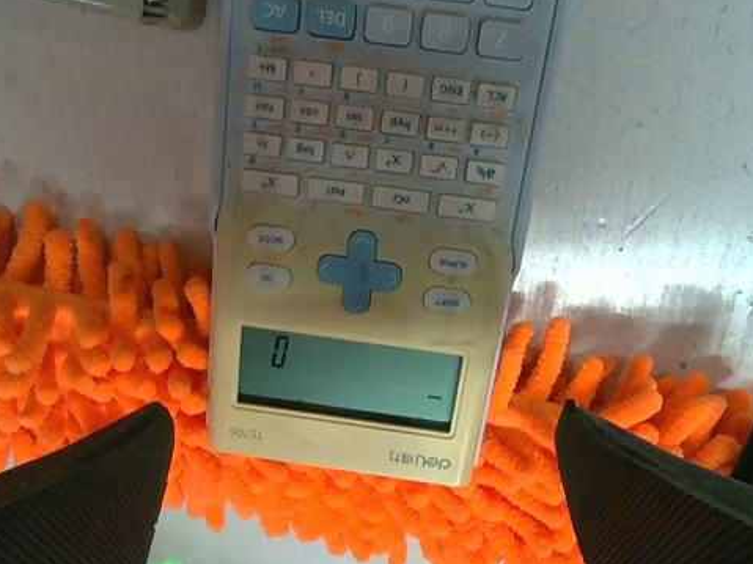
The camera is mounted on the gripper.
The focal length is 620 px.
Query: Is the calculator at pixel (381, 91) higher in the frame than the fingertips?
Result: Yes.
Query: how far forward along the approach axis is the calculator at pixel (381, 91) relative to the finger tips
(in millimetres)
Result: Approximately 56 mm.
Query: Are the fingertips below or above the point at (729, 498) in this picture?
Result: Above.
